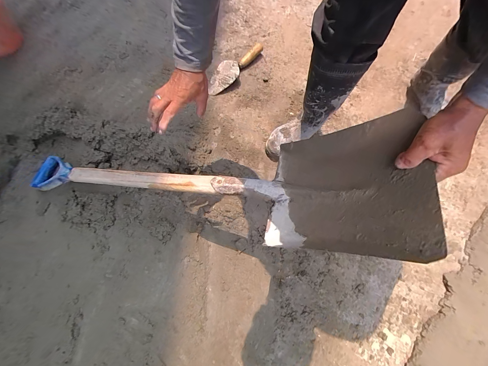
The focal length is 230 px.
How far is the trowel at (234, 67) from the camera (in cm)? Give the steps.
Opposite edges: (257, 43), (209, 95)
True size ≈ 28.2 cm
Apparent size = √((257 − 209)² + (95 − 43)²) = 71 px
Depth = focal length × true size / apparent size = 230 × 28.2 / 71 = 91.4 cm
